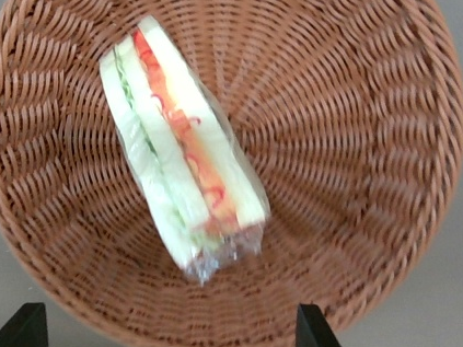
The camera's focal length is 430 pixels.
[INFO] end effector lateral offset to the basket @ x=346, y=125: right by 10.9 centimeters
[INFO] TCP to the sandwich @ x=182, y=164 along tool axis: 4.7 centimeters
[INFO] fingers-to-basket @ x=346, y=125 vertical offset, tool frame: up by 6.4 centimeters
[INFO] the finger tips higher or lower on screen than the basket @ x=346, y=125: lower
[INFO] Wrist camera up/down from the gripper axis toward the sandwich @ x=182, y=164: up
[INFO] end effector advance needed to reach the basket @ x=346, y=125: 13.8 centimeters
